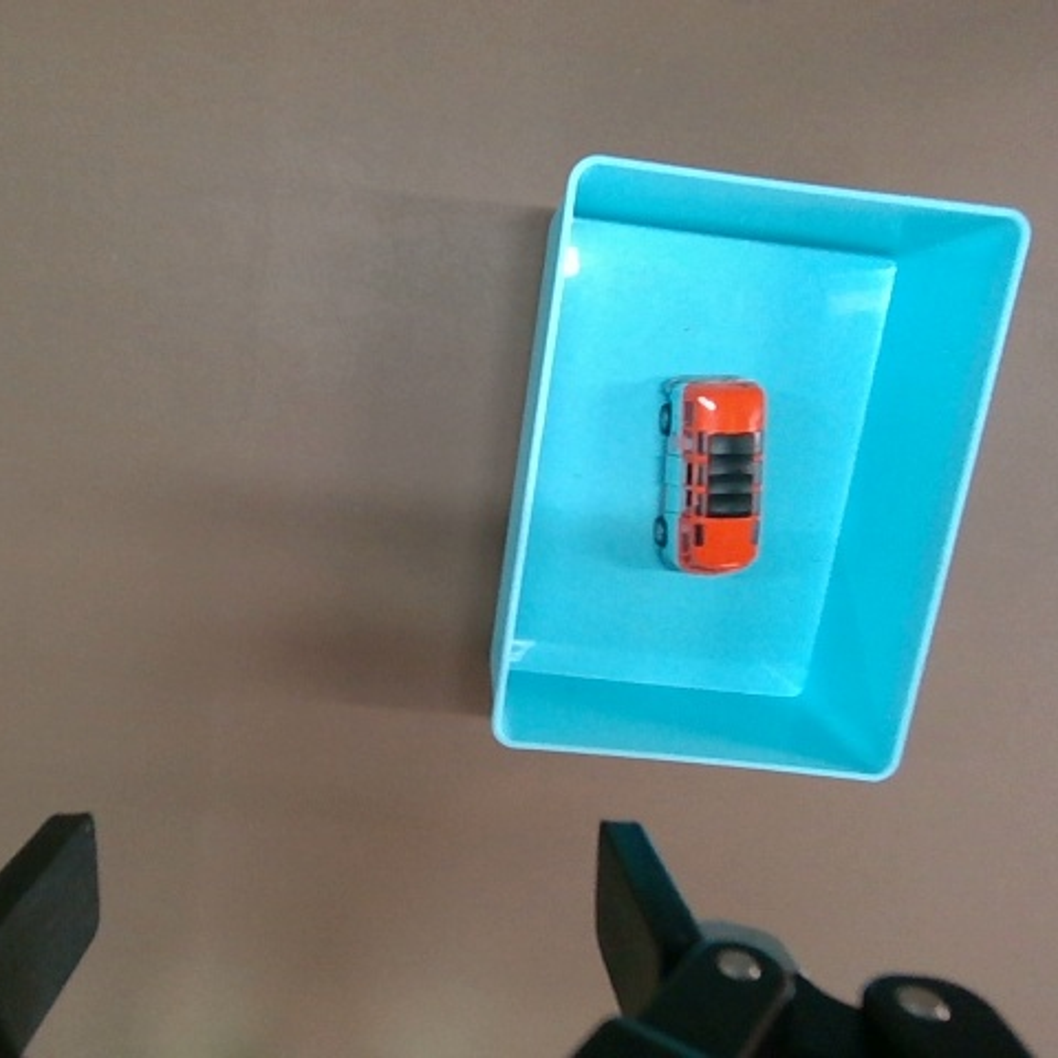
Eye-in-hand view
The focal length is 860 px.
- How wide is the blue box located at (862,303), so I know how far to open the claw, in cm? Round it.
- 25 cm
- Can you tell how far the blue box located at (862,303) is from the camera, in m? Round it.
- 0.54 m
